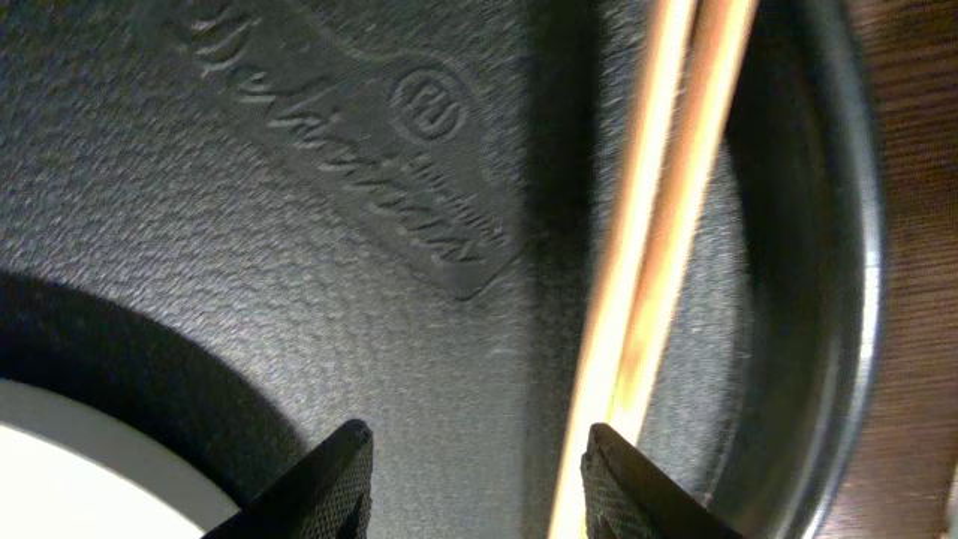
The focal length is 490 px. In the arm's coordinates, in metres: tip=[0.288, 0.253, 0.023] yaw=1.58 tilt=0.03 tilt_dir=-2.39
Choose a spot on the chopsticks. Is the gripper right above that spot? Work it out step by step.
Chopsticks: at (657, 256)
Spot straight below the gripper: (476, 361)
Gap right in the picture ≈ 0.037 m
Gap up in the picture ≈ 0.031 m
Picture right, in the arm's axes = (cos(yaw), sin(yaw)) = (cos(1.58), sin(1.58)) = (-0.009, 1.000)
Picture up, in the arm's axes = (-sin(yaw), cos(yaw)) = (-1.000, -0.009)
Move = gap right * picture right + gap up * picture up = 0.037 * (-0.009, 1.000) + 0.031 * (-1.000, -0.009) = (-0.031, 0.037) m
New position = tip + move = (0.288, 0.253) + (-0.031, 0.037) = (0.257, 0.290) m
Length of the move = sqrt((-0.031)^2 + 0.037^2) = 0.048 m
Lined up (within 0.02 m)? 0.048 >= 0.02, so no
